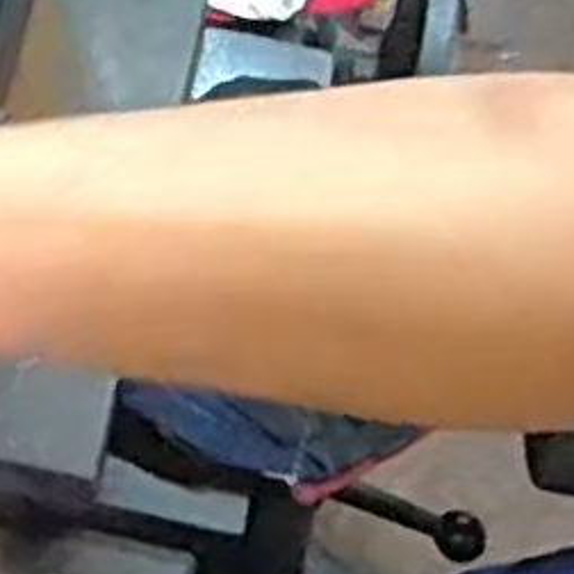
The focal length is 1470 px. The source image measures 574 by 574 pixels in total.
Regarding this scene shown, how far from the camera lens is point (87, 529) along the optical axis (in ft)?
1.86

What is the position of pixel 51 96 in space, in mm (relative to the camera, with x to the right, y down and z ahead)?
(-89, -72, 548)

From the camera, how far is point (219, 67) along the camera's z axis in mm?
622

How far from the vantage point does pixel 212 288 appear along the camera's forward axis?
266 mm

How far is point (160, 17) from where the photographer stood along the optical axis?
1.900 feet

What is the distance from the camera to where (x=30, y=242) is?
0.25 metres

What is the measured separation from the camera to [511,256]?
11.48 inches

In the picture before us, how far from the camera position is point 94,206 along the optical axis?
25.6 centimetres

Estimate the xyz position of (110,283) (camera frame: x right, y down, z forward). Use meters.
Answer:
(-0.031, -0.001, 0.259)

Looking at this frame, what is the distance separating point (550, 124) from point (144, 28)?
0.30 metres

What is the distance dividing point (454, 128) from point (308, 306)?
0.163ft

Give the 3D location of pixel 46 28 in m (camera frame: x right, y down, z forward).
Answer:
(-0.093, -0.100, 0.557)

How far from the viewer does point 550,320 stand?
11.98 inches

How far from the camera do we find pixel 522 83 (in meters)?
0.31
